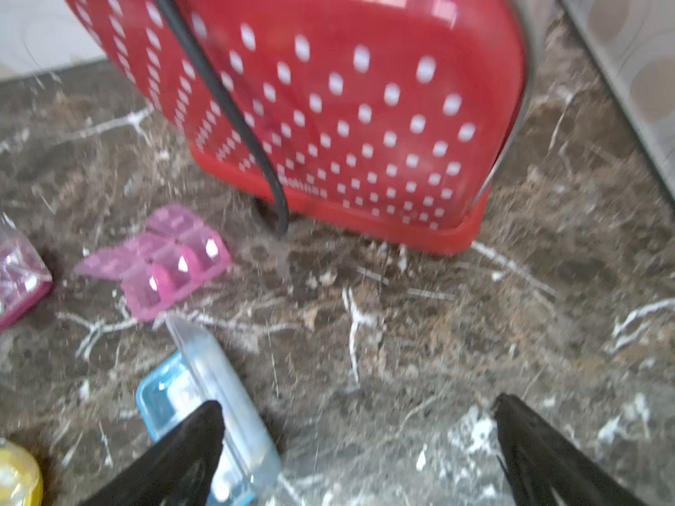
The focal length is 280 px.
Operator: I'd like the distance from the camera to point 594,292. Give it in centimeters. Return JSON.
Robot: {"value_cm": 21.6}
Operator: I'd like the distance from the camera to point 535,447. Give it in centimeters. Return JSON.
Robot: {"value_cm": 7.1}
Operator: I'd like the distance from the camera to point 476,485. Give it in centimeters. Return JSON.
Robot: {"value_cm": 19.3}
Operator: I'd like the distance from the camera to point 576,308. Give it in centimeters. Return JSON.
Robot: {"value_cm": 21.5}
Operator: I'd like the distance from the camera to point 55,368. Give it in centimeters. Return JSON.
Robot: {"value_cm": 26.7}
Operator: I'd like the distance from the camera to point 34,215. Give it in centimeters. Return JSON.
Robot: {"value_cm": 32.1}
